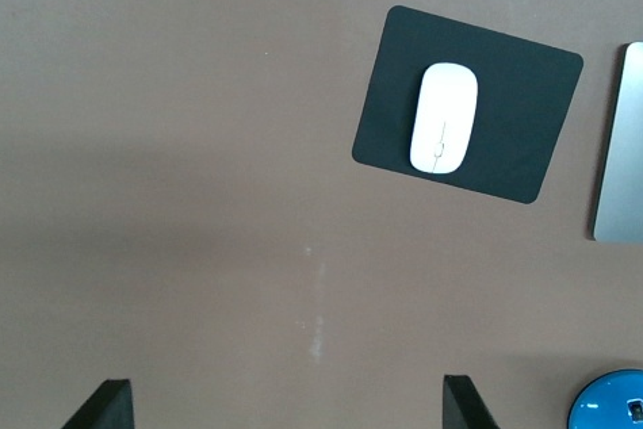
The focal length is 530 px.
1. Planning a pinch grasp on the white mouse: how wide is it?
A. 5.8 cm
B. 12.2 cm
A.
